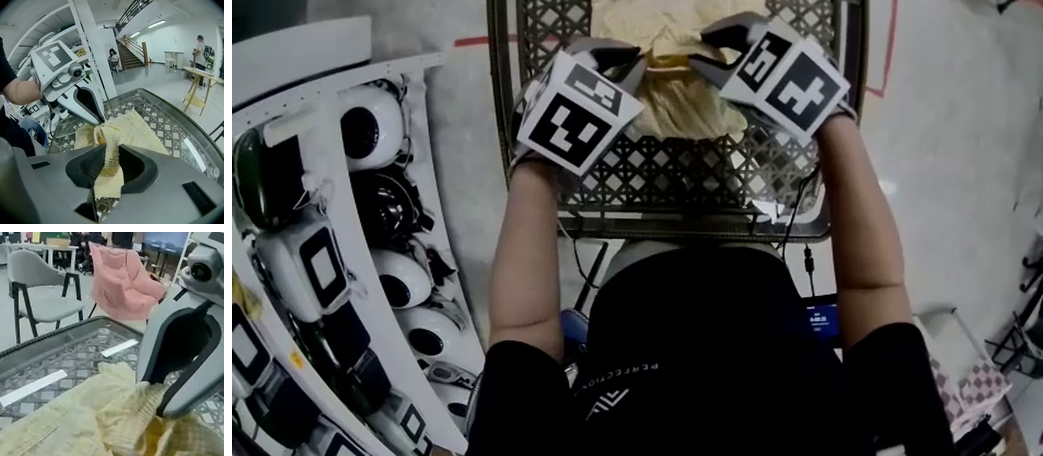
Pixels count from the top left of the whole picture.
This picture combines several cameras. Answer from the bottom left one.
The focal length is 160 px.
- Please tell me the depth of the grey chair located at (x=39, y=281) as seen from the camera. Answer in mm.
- roughly 1180 millimeters
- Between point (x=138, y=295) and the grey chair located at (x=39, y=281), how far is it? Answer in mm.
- roughly 971 millimeters
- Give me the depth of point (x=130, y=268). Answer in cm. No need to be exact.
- roughly 190 centimeters
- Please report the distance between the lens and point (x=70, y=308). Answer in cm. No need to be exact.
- roughly 116 centimeters
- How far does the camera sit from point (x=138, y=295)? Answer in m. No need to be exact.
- roughly 1.73 meters
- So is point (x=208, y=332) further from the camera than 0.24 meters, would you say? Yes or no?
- no
